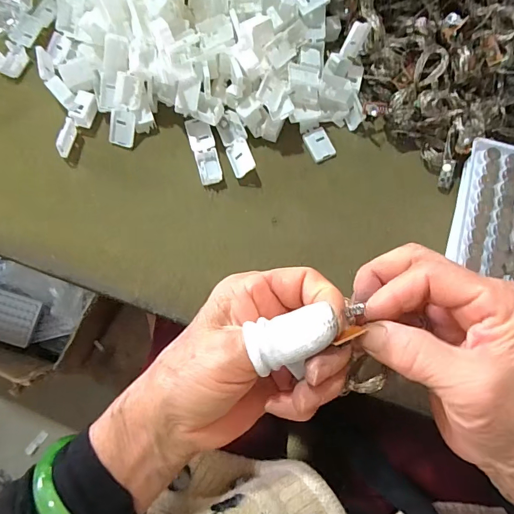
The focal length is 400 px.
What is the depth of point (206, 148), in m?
0.326
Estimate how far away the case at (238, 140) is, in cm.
32.3
